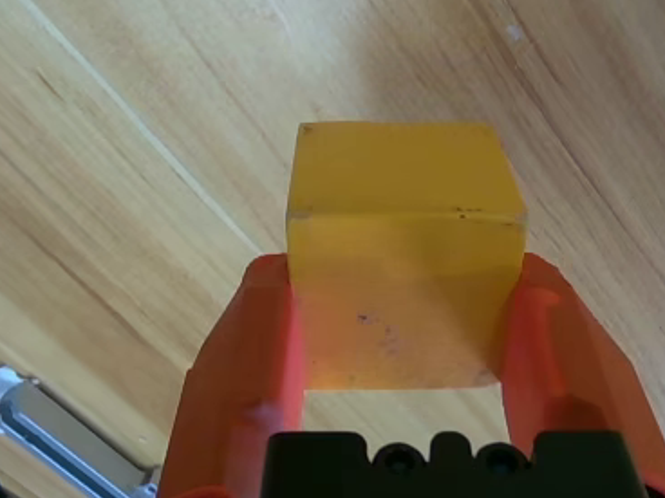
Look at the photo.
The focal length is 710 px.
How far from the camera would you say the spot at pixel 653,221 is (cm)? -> Approximately 19.8 cm.
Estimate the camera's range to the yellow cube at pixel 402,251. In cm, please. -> Approximately 12.2 cm.
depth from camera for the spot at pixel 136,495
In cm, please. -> Approximately 29.0 cm.
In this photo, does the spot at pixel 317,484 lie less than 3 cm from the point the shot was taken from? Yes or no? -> No.
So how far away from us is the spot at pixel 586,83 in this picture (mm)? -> Approximately 179 mm.
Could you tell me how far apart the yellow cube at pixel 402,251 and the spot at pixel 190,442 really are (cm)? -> Approximately 4.7 cm.
